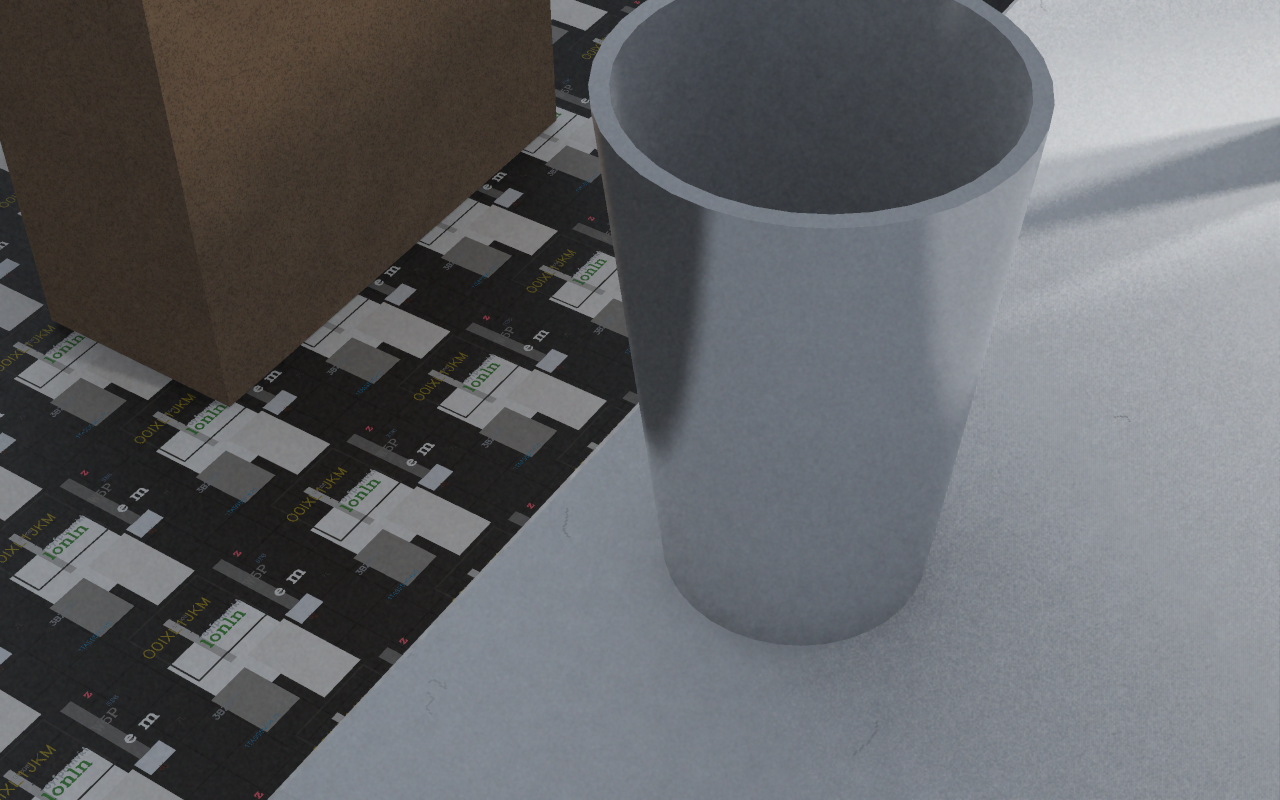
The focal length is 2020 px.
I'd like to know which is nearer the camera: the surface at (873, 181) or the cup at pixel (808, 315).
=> cup at pixel (808, 315)
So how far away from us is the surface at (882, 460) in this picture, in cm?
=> 30.6
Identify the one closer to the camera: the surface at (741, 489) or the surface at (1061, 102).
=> surface at (741, 489)
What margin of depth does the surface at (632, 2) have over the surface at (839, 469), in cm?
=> 188.7
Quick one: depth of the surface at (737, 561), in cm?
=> 32.7
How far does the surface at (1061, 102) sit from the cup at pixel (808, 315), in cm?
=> 19.6
